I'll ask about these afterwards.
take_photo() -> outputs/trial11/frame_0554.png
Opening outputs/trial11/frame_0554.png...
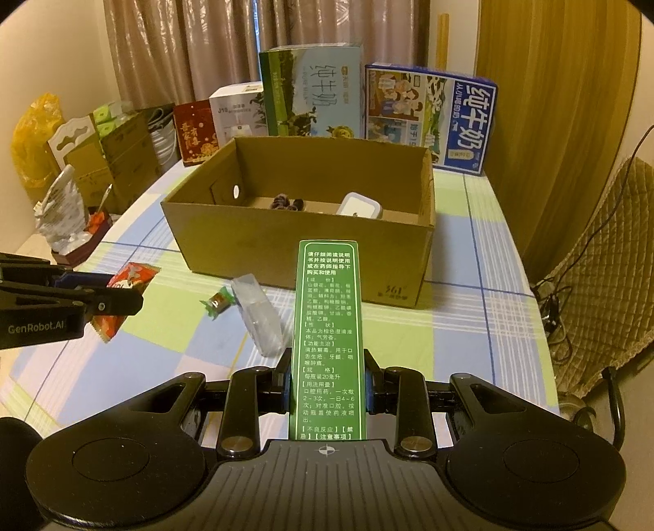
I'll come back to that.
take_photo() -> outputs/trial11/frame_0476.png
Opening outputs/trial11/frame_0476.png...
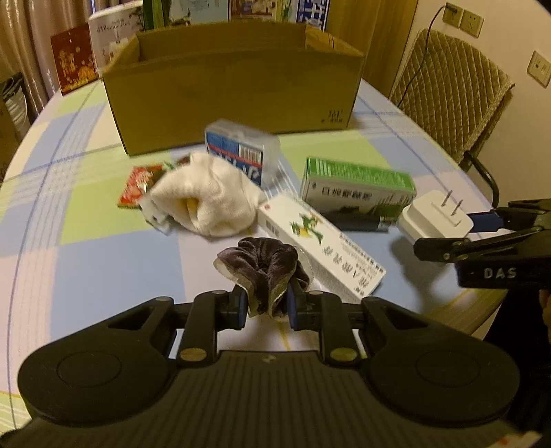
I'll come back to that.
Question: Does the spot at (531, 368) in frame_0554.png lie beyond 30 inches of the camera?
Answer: nope

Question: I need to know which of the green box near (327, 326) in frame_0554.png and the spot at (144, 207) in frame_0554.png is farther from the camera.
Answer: spot at (144, 207) in frame_0554.png

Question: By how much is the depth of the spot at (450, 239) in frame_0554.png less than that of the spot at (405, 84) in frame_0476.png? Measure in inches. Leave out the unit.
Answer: 13.1

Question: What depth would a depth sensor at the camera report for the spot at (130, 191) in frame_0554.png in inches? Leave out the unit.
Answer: 45.5

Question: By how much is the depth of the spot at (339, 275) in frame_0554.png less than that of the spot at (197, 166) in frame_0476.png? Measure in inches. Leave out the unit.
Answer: 3.1

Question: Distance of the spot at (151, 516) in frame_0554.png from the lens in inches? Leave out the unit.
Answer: 1.3

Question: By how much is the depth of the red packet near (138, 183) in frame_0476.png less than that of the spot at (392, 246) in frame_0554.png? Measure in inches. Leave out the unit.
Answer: 1.9

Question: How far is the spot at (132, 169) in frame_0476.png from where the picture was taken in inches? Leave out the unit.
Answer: 11.9

